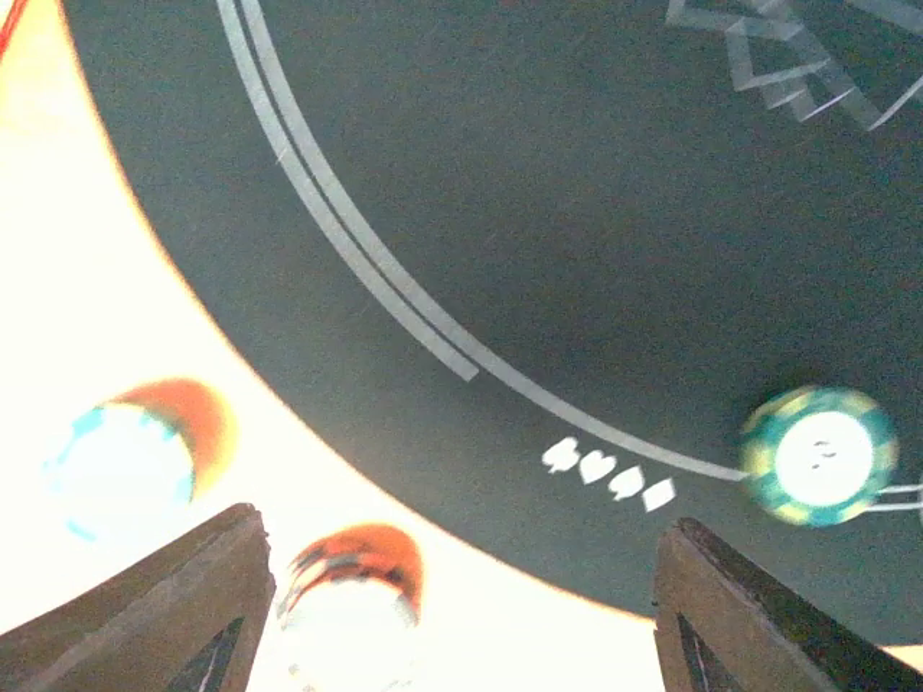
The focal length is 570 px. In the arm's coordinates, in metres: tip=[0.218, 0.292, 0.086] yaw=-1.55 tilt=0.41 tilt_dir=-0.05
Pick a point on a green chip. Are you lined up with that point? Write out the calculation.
Green chip: pixel (818, 446)
Where the gripper would land: (462, 447)
Offset right in the picture: about 0.104 m
Offset up in the picture: about 0.003 m
Picture right, in the arm's axes = (cos(yaw), sin(yaw)) = (cos(-1.55), sin(-1.55)) = (0.021, -1.000)
Picture up, in the arm's axes = (-sin(yaw), cos(yaw)) = (1.000, 0.021)
Move = offset right * picture right + offset up * picture up = 0.104 * (0.021, -1.000) + 0.003 * (1.000, 0.021) = (0.005, -0.104) m
Target = tip + move = (0.218, 0.292) + (0.005, -0.104) = (0.223, 0.188) m
Length of the move = sqrt(0.005^2 + (-0.104)^2) = 0.104 m
Lined up (within 0.02 m)? 0.104 >= 0.02, so no
